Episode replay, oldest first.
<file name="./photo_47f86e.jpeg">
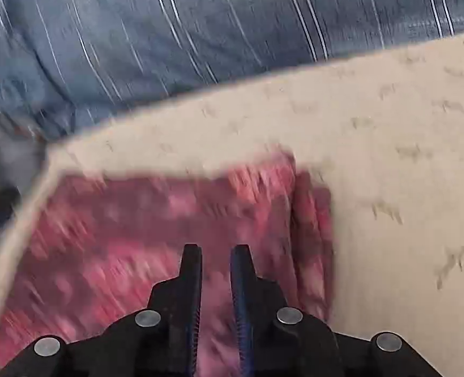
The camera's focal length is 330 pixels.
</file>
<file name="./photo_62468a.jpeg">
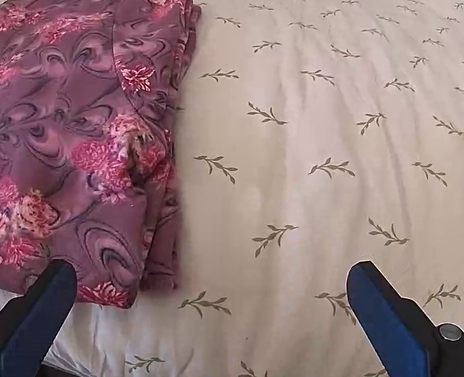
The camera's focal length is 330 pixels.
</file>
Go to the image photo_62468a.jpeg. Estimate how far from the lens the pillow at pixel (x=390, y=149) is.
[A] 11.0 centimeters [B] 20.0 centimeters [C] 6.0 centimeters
B
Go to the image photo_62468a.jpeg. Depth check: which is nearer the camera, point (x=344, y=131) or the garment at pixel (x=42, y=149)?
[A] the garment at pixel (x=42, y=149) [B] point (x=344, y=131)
A
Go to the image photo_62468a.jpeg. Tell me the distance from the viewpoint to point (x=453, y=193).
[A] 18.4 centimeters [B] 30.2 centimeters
A
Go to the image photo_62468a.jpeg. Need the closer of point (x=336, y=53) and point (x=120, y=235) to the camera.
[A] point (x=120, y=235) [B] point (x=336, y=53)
A
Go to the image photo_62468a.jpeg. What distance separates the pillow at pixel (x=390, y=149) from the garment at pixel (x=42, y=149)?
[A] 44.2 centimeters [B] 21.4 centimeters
B
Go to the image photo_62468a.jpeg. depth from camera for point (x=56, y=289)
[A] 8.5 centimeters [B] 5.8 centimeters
A
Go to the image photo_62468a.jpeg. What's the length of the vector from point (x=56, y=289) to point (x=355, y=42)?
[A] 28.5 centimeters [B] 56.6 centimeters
A
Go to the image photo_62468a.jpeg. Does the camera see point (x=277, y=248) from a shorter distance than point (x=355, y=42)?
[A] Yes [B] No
A
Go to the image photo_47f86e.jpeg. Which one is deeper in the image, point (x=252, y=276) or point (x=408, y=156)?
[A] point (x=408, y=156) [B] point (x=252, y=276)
A
